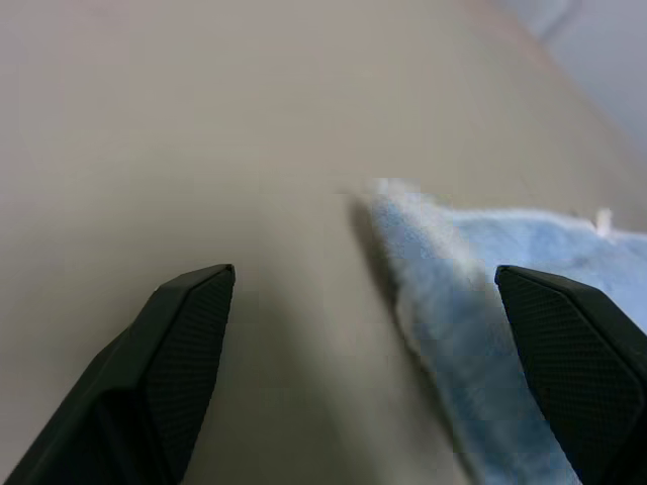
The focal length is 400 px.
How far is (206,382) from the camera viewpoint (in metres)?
0.082

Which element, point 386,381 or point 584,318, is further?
point 386,381

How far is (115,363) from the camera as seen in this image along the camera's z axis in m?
0.061

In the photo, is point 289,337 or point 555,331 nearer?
point 555,331

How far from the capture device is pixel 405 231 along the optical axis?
4.83 inches

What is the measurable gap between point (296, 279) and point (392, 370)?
0.041 meters

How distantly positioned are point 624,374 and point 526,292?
0.103 ft

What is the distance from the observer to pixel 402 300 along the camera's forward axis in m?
0.123

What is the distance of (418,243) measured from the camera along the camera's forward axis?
0.119m

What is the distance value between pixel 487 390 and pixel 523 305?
28 millimetres

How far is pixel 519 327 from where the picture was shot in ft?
0.308

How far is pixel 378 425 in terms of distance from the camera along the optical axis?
0.362 feet

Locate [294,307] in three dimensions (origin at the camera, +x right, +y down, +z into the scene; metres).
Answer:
(-0.009, 0.020, 0.123)

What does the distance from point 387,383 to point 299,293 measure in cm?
3.8

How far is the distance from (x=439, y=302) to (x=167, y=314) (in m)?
0.076

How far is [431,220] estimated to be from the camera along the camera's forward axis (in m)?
0.127

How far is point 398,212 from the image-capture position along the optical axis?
4.95 inches

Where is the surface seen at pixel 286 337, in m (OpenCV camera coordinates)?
(-0.011, 0.027, 0.116)

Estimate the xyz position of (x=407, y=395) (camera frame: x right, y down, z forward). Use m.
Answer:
(0.025, 0.045, 0.118)

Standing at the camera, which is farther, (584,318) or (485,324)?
(485,324)
